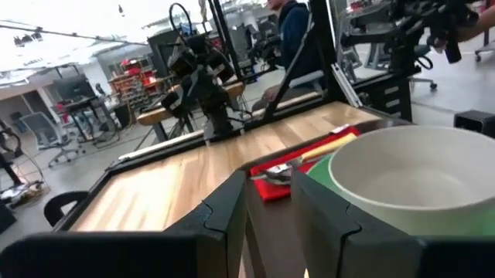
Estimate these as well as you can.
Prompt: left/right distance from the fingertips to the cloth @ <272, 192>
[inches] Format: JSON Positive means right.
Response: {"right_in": 1.1}

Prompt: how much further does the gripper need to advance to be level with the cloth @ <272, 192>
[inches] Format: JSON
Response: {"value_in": 10.3}

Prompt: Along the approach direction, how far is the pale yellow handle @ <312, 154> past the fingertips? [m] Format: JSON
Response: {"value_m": 0.350}

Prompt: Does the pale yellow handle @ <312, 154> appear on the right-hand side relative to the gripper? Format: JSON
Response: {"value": true}

